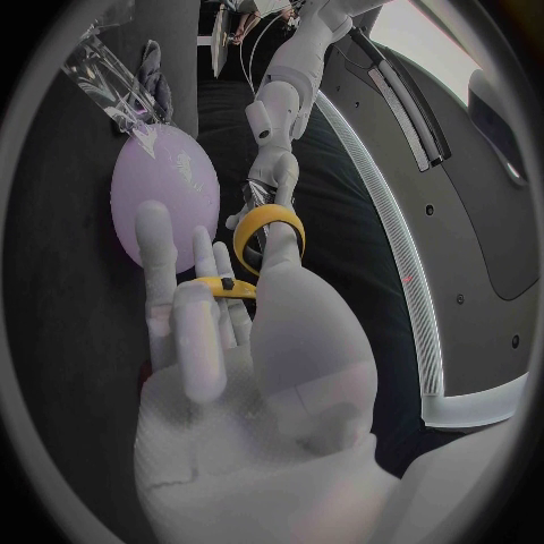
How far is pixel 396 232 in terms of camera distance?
111.2 centimetres

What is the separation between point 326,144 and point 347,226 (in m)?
0.961

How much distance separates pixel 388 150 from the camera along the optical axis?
1046mm

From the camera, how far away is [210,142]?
1.007m

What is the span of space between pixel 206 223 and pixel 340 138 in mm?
2217

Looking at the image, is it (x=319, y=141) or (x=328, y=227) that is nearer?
(x=328, y=227)

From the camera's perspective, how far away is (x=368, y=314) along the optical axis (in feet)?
3.008

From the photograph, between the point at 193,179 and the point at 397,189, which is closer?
the point at 193,179

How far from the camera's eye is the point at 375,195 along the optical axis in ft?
4.183

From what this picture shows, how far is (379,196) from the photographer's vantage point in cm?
123.9

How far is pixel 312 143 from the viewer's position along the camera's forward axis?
4.506 feet

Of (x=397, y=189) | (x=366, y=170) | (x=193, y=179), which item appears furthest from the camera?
(x=366, y=170)

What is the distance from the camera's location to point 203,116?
1.133 metres

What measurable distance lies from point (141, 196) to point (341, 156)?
193.7 cm

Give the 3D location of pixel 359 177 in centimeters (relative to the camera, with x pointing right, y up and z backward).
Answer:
(104.0, 85.0, -142.0)

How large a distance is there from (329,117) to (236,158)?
69.80 inches

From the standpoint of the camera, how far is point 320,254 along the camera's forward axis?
96.5 centimetres

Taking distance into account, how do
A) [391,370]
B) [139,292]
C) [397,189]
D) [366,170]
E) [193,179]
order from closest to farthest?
[193,179] < [139,292] < [391,370] < [397,189] < [366,170]

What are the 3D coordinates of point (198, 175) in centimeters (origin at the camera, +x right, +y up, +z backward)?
(-7.9, 8.8, -15.1)

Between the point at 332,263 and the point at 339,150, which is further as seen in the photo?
the point at 339,150

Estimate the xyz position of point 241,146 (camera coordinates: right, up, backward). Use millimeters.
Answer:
(-210, 804, -1066)

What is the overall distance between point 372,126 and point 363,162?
14.53 inches

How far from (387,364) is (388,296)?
42.8 centimetres
